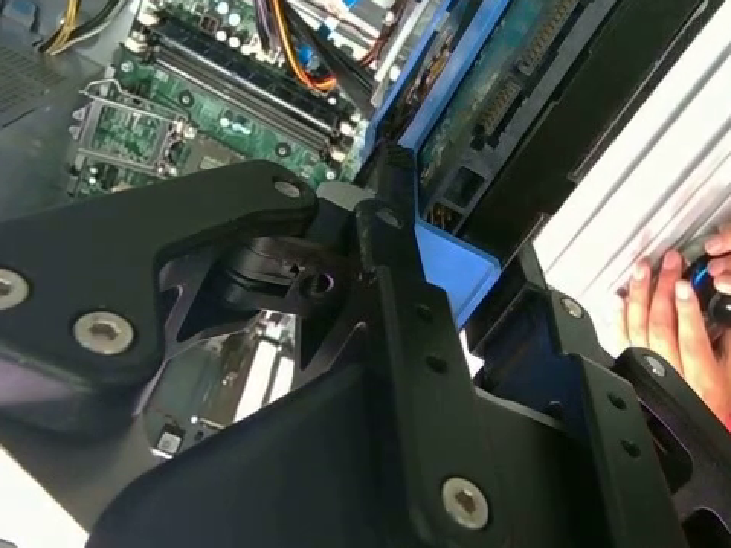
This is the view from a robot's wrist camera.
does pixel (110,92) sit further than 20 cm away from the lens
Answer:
Yes.
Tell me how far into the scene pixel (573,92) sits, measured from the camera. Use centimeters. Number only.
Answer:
11.1
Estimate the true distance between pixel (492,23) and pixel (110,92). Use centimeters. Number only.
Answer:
36.4
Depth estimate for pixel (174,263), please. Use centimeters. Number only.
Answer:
9.2
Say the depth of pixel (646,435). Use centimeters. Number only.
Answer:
8.6
